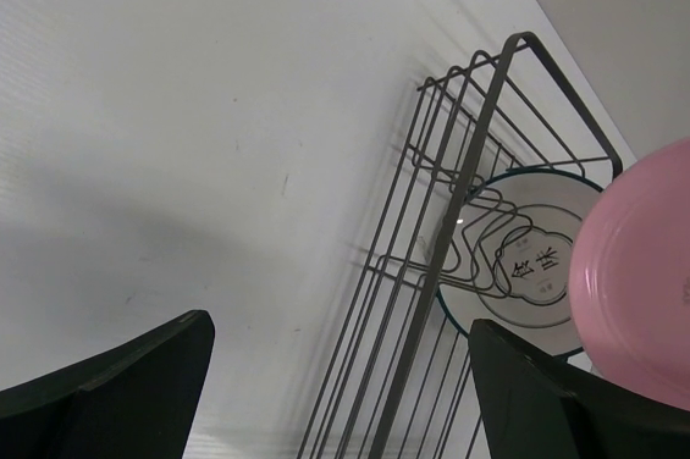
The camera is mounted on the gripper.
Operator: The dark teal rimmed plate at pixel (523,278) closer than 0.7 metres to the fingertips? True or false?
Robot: True.
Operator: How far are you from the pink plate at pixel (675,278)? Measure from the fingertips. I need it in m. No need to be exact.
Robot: About 0.30 metres.
